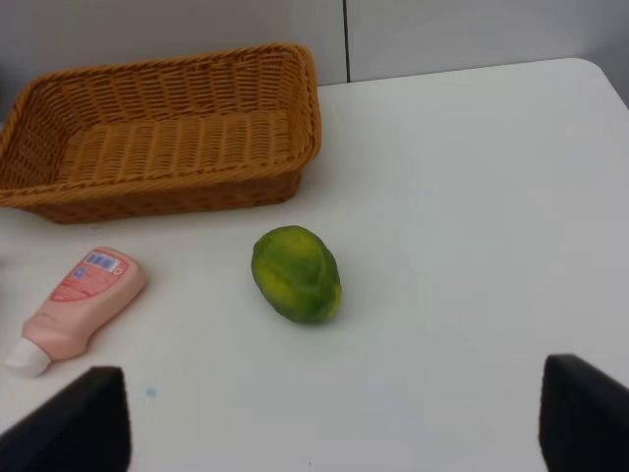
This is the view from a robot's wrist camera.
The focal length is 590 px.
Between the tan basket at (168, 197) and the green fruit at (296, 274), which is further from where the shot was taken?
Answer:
tan basket
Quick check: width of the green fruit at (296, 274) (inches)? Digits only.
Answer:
3
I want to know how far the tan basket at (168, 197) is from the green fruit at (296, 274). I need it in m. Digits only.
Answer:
0.16
